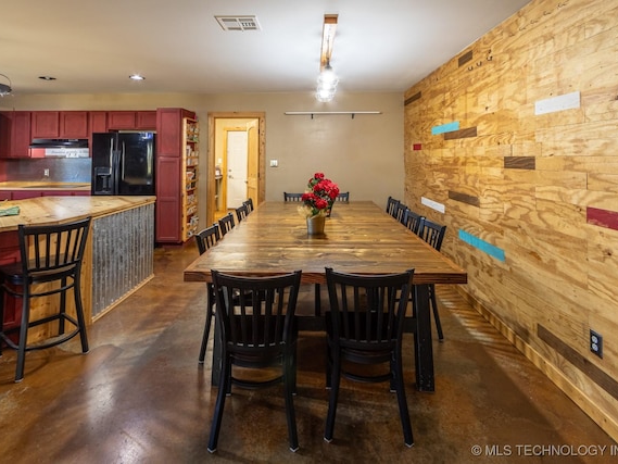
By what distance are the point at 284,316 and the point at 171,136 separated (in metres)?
4.74

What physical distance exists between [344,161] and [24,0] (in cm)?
437

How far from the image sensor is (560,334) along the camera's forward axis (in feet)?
7.25

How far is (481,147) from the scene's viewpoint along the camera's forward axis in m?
3.33

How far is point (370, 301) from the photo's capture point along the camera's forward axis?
1665 mm

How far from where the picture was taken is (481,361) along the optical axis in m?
2.53

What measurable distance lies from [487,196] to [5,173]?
745cm

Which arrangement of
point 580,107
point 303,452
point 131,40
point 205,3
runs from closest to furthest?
point 303,452, point 580,107, point 205,3, point 131,40

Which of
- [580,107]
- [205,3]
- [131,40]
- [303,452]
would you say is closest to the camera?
[303,452]

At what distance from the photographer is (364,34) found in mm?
3363

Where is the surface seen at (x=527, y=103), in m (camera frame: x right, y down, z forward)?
(1.51, -0.88, 2.57)

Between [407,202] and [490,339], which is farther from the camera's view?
[407,202]

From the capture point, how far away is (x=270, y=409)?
2.04 meters

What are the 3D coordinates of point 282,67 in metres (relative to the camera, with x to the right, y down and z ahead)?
(-0.31, -1.97, 4.56)

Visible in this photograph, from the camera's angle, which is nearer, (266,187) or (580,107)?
(580,107)

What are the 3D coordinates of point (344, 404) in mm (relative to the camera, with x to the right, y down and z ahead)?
(197, 943, 2065)

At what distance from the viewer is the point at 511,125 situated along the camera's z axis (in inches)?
110

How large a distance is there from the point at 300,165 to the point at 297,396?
461 centimetres

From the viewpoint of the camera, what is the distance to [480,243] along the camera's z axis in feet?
11.1

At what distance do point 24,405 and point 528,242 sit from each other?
3171mm

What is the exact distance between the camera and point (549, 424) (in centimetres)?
188

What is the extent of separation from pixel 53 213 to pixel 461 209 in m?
3.62

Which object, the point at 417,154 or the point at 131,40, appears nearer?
the point at 131,40
